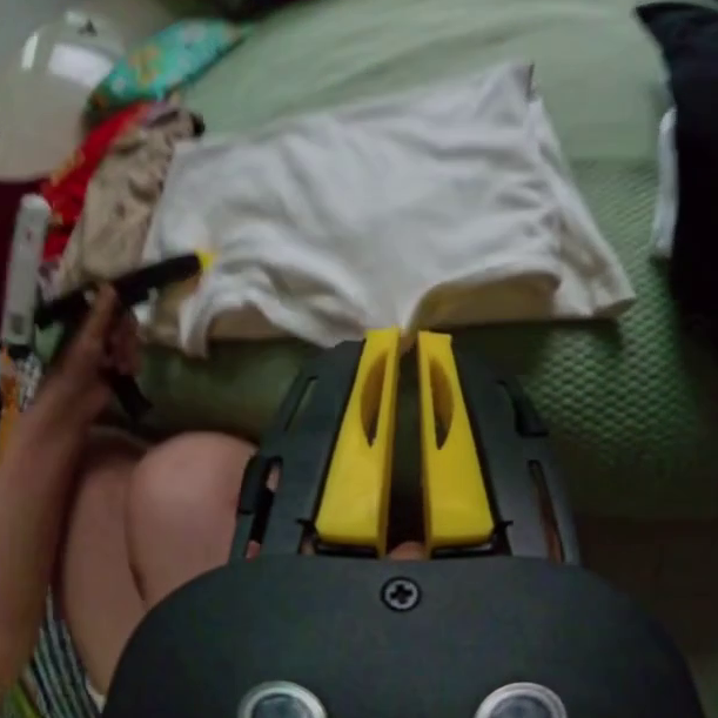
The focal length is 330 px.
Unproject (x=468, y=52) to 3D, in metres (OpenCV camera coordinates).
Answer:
(0.134, -0.432, 0.319)

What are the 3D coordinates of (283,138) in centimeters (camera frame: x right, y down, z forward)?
(-11.0, -28.9, 37.6)

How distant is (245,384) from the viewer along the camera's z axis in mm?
286

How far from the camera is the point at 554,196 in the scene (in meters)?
0.19

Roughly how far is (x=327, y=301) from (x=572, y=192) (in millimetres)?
210

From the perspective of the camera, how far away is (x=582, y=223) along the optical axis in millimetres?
175

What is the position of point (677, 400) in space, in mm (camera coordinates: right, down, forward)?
(190, 28, 135)

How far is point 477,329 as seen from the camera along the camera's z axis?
206 mm

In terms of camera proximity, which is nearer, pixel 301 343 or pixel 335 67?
pixel 301 343

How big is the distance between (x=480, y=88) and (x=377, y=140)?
12.7 centimetres

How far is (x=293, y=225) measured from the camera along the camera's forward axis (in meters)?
0.30

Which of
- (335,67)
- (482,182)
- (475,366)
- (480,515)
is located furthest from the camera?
(335,67)

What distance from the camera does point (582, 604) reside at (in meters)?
0.04

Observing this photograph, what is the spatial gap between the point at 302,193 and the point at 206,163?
243 mm

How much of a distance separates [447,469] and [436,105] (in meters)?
0.37

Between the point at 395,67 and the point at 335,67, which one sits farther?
the point at 335,67

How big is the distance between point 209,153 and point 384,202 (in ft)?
1.19

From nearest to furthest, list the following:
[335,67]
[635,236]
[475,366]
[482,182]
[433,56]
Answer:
[475,366], [635,236], [482,182], [433,56], [335,67]

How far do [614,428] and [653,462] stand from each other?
0.04 meters

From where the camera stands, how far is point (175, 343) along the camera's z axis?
0.34 m

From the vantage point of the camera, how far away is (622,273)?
0.498 ft

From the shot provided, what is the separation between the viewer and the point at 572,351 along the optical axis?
0.568ft

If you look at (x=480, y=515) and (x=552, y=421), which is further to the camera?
(x=552, y=421)
